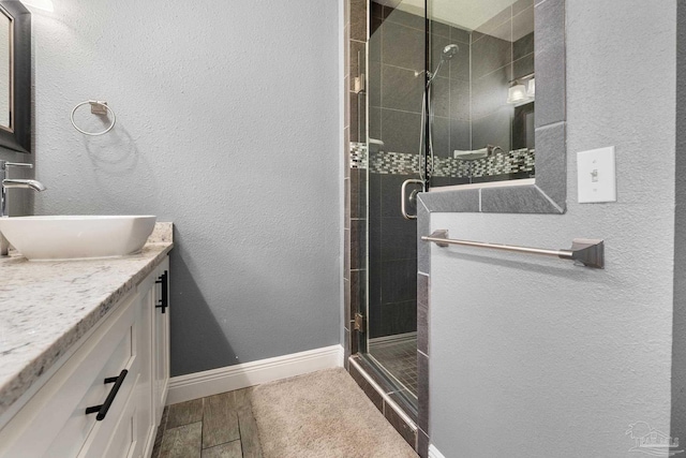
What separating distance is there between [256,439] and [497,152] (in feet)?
5.42

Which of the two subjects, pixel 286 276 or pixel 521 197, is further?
pixel 286 276

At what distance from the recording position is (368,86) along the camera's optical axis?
6.04 ft

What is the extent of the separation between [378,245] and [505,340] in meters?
1.14

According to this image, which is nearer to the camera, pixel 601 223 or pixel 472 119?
pixel 601 223

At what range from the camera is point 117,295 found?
63 centimetres

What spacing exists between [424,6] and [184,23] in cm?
121

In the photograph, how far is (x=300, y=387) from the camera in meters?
1.74

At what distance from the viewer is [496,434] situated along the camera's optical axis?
904 mm

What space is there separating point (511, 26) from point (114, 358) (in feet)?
6.07

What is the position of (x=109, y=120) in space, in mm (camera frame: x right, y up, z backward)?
(-1105, 513, -1475)

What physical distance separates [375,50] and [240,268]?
1492mm

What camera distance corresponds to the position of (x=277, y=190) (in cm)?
179

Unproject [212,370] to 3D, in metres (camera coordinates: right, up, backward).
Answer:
(-0.70, -0.76, -1.68)

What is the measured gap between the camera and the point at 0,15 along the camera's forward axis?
1227mm

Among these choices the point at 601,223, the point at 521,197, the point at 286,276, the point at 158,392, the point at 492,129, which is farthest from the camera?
the point at 286,276

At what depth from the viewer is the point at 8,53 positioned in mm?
1262

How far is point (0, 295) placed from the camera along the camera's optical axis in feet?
1.92

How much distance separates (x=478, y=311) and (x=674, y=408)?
440 mm

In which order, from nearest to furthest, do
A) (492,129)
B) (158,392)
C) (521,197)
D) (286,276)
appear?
(521,197)
(158,392)
(492,129)
(286,276)

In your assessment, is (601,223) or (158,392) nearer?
(601,223)

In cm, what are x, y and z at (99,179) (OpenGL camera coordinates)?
(-115, 23, -147)

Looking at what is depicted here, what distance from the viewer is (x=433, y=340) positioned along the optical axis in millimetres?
1144
